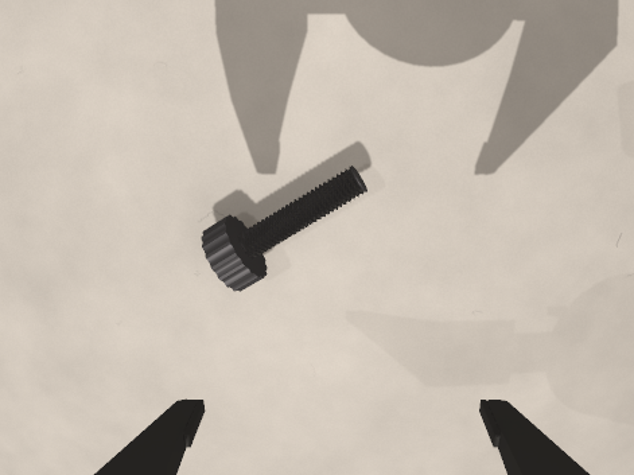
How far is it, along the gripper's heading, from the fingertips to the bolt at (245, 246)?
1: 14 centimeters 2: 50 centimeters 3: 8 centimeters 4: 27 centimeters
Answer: 3
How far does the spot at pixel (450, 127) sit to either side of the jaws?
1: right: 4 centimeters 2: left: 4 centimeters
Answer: 1
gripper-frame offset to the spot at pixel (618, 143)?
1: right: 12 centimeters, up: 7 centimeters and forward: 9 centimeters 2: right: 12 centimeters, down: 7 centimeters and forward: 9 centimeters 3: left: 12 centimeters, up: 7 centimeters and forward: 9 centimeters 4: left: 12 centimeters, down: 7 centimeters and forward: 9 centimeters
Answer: 1
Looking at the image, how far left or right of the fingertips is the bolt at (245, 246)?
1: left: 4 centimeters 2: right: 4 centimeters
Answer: 1
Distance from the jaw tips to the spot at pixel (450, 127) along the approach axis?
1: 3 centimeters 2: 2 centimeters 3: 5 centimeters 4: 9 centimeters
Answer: 4
